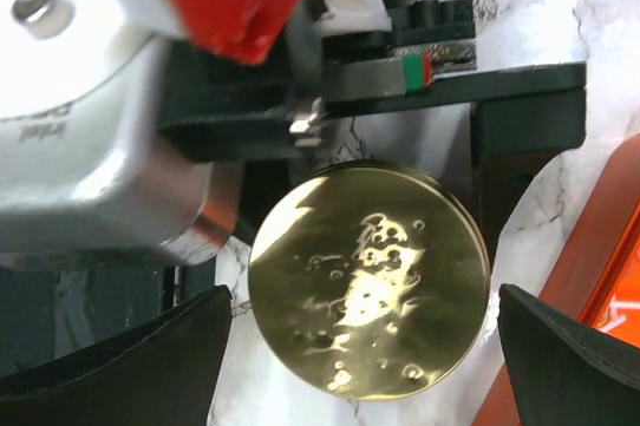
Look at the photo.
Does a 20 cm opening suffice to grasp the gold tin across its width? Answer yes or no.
Yes
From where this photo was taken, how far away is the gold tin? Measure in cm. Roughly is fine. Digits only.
15
